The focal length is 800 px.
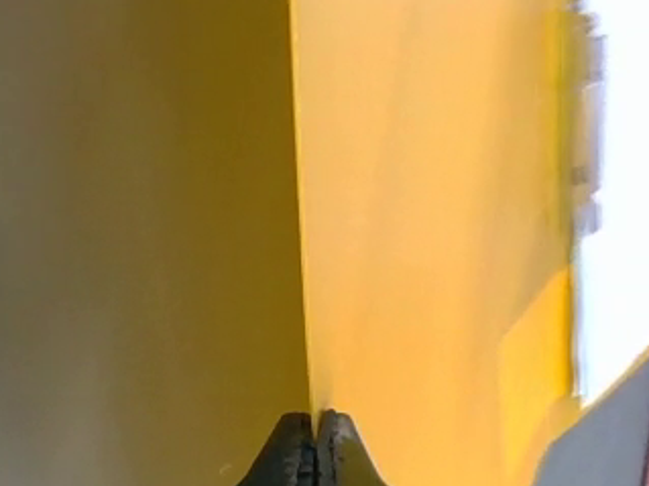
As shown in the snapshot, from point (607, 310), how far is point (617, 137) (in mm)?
88

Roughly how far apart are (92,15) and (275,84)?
0.054 metres

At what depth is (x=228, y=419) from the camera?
0.227 metres

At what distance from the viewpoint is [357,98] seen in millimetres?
235

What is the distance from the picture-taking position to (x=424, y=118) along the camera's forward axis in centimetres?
26.2

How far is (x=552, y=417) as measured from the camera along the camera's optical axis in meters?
0.388

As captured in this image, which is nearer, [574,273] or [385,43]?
[385,43]

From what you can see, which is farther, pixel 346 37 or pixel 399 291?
pixel 399 291

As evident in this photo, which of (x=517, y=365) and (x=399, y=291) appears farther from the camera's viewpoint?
(x=517, y=365)

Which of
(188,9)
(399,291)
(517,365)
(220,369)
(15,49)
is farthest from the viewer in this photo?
(517,365)

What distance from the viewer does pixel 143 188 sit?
195 mm

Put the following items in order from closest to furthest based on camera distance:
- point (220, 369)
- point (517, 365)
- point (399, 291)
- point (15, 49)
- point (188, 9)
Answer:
point (15, 49), point (188, 9), point (220, 369), point (399, 291), point (517, 365)

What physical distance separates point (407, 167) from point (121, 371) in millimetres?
113

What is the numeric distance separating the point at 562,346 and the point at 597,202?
71 mm

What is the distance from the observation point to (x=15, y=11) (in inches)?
6.60

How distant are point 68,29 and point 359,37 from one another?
0.282 feet

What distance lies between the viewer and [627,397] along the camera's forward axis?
0.464 m

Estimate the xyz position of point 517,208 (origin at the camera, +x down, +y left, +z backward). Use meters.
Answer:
(-0.013, -0.077, -0.322)

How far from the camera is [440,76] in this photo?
266 mm

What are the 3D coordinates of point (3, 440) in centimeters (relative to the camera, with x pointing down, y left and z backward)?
(4.6, 7.5, -17.9)

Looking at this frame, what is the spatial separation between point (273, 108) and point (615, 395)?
1.045 ft

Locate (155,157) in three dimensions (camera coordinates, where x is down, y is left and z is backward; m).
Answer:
(-0.020, 0.041, -0.196)

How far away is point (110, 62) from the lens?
0.184 metres
